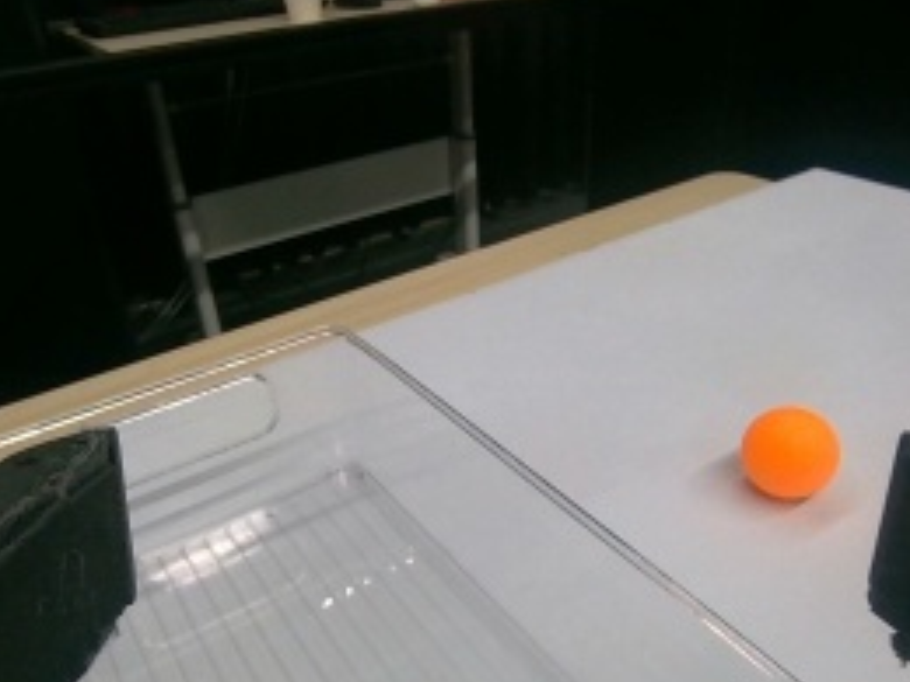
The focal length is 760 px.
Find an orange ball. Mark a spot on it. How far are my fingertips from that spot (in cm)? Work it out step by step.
Where the fingertips would meet: at (498, 456), depth ≈ 11.4 cm
Orange ball: at (792, 449), depth ≈ 32.2 cm
Forward = object depth - fingertip depth = 32.2 - 11.4 = 20.8 cm
Right of the fingertips ≈ 14.3 cm
Down from the fingertips ≈ 1.1 cm
Straight-line distance = √(forward² + right² + down²) = √(20.8² + 14.3² + 1.1²) = 25.3 cm
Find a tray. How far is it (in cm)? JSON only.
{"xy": [404, 652], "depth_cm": 28.7}
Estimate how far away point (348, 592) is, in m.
0.314
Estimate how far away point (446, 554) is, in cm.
33.0
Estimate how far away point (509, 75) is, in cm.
233.8
